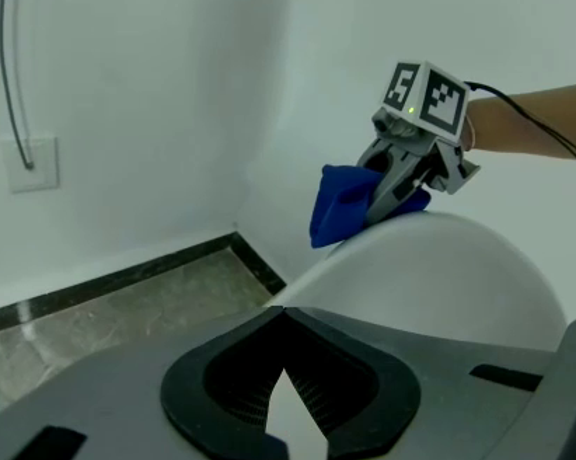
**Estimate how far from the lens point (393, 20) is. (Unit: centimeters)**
About 37.1 cm

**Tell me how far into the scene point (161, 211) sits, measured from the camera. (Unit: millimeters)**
About 477 mm

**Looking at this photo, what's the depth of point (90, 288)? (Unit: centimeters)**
About 42.0 cm

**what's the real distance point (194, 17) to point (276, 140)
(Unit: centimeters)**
About 43.3 cm

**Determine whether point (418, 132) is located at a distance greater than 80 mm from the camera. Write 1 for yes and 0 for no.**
1

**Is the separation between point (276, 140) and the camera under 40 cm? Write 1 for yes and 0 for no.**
0

